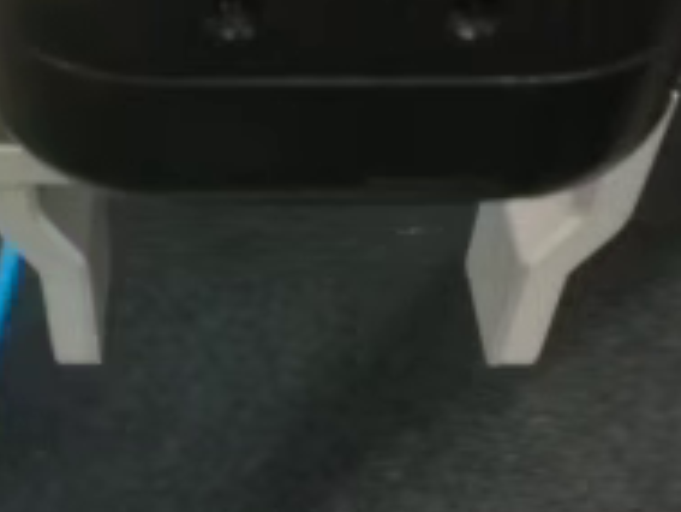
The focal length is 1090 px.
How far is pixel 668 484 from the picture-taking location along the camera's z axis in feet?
2.448

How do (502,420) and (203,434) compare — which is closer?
(502,420)

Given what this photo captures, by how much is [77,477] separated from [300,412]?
0.708 feet

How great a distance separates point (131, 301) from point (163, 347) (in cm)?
5.2

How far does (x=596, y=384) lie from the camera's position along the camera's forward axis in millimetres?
784

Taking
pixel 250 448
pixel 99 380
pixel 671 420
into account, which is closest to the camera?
pixel 671 420

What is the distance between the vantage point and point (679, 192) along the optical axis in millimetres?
850

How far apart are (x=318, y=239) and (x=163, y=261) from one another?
0.469 feet

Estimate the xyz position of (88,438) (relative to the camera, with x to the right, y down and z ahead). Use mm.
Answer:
(-224, 163, 955)

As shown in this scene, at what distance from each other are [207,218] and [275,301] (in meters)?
0.106

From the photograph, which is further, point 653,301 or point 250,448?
point 250,448

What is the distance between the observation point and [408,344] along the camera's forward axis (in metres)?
0.855

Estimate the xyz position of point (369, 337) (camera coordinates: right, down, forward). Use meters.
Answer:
(0.023, 0.066, 0.893)

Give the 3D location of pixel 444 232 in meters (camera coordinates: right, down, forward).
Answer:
(0.084, -0.019, 0.911)

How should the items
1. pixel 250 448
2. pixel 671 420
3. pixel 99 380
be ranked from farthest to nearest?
1. pixel 99 380
2. pixel 250 448
3. pixel 671 420

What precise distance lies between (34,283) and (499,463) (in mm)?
440

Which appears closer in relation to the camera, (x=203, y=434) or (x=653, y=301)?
(x=653, y=301)

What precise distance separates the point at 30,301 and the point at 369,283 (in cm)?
30.1

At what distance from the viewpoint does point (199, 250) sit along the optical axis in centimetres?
99.3

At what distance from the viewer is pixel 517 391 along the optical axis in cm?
79.1

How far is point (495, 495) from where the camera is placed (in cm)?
75.8

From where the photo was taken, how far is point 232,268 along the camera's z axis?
3.243 ft

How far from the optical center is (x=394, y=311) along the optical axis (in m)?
0.894
